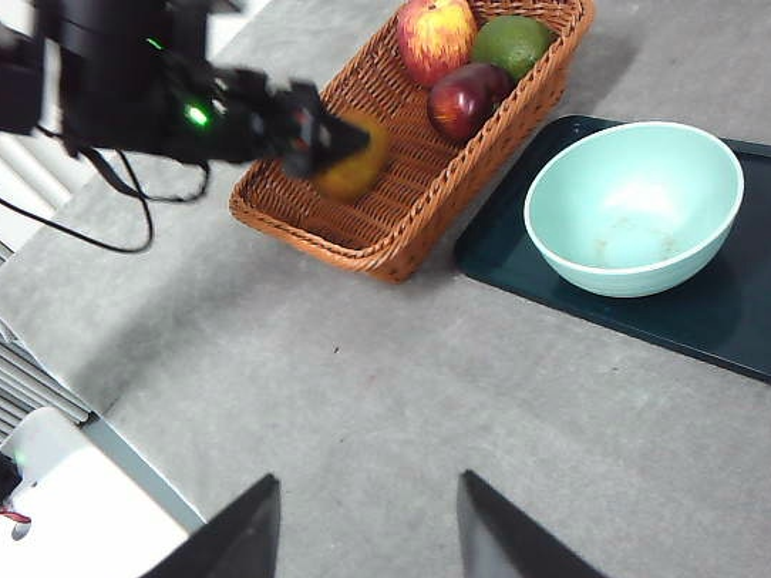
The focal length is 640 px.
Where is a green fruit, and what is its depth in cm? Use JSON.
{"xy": [511, 43], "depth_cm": 49.8}
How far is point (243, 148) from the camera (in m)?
0.43
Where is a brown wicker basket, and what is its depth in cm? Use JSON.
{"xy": [333, 228], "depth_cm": 54.6}
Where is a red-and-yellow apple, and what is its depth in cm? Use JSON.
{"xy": [437, 29], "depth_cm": 53.2}
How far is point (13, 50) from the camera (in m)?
0.35
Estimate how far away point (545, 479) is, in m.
0.37
